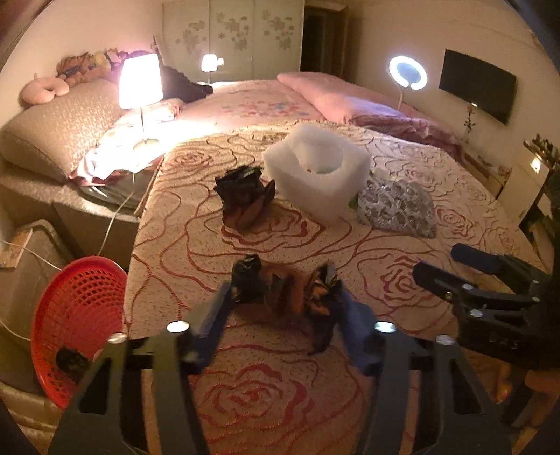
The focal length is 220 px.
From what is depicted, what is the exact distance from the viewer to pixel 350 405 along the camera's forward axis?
86 millimetres

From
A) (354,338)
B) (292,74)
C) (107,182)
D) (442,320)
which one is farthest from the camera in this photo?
(292,74)

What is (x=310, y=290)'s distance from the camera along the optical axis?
109mm

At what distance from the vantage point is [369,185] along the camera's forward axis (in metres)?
0.193

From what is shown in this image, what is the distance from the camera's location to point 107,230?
58.3cm

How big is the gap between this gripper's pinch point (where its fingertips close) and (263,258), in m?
0.031

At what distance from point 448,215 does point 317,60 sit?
13.694ft

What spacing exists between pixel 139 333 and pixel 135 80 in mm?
754

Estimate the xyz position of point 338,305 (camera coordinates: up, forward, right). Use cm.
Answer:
(-3.4, 9.4, 2.8)

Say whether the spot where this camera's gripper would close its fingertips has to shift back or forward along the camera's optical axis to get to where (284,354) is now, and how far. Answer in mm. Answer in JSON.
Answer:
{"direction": "back", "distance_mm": 22}

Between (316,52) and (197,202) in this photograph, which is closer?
(197,202)

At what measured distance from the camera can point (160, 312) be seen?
115 mm

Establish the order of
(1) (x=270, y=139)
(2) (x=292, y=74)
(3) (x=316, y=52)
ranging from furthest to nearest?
(3) (x=316, y=52) > (2) (x=292, y=74) > (1) (x=270, y=139)

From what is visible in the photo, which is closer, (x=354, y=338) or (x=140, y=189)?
(x=354, y=338)

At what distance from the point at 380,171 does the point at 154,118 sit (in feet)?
3.473

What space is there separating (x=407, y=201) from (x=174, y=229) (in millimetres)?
216

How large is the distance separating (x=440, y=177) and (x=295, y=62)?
360.8 cm

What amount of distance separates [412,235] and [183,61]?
371.0 centimetres

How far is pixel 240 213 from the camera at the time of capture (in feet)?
0.540

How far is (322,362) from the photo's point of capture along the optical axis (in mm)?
105

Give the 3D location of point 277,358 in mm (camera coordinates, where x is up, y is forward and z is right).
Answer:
(-70, 106, -1)

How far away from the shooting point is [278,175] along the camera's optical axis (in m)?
0.163

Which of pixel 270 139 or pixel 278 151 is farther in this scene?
pixel 270 139

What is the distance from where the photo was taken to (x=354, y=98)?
0.780m

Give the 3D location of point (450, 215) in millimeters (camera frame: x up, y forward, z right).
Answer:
(23, 214, 222)

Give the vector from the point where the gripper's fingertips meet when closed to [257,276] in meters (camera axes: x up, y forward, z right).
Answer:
(0.011, -0.015, -0.012)

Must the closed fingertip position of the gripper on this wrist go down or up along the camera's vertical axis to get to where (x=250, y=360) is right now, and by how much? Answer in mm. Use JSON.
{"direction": "down", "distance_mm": 35}
